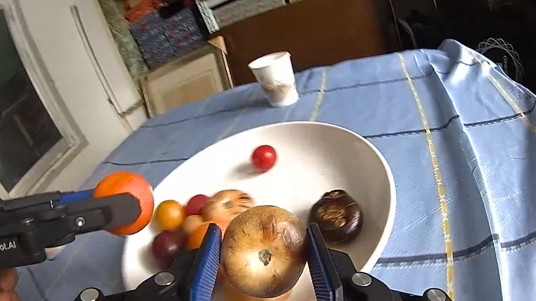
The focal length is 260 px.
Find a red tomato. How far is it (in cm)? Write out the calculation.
Pixel: (263, 158)
Endpoints: (254, 167), (273, 148)
Apparent size = √((273 − 254)² + (167 − 148)²) = 27 px
Actual size ≈ 2.9 cm
Distance from the camera = focal length × actual size ÷ apparent size = 260 × 2.9 ÷ 27 = 27.9 cm
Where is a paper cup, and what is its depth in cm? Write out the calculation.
Pixel: (273, 69)
Endpoints: (259, 83), (294, 76)
Apparent size = √((294 − 259)² + (83 − 76)²) = 36 px
Actual size ≈ 6.1 cm
Distance from the camera = focal length × actual size ÷ apparent size = 260 × 6.1 ÷ 36 = 44.1 cm
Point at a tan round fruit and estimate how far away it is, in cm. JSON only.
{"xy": [263, 249], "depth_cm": 11.2}
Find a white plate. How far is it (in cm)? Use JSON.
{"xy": [321, 158], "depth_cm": 26.8}
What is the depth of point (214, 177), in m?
0.314
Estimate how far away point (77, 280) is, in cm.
26.1
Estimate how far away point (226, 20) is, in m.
1.215
